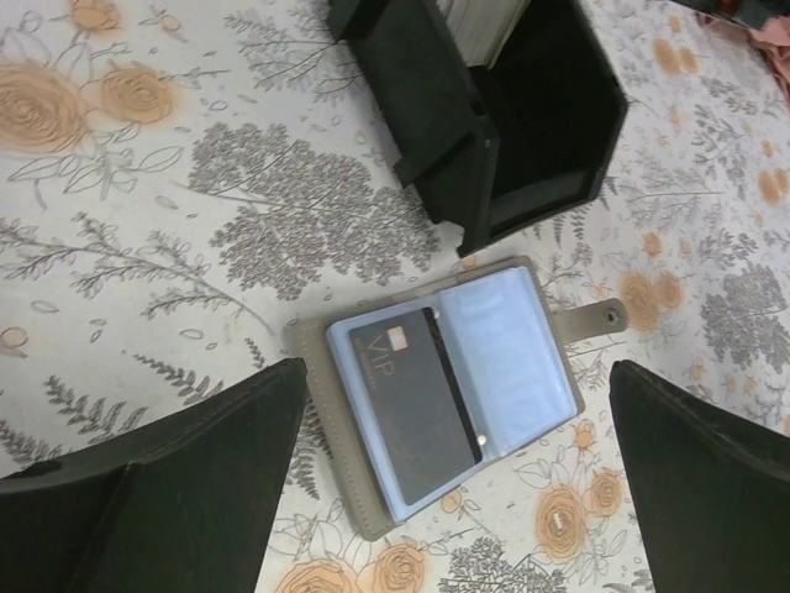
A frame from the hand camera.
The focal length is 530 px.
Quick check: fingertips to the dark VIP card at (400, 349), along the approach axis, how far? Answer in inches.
around 2.7 in
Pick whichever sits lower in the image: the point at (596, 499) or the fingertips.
the point at (596, 499)
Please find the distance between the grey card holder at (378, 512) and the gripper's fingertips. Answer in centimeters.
around 12.4 cm
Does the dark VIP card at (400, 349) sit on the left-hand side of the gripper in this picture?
yes
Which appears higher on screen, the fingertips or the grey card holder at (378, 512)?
the fingertips
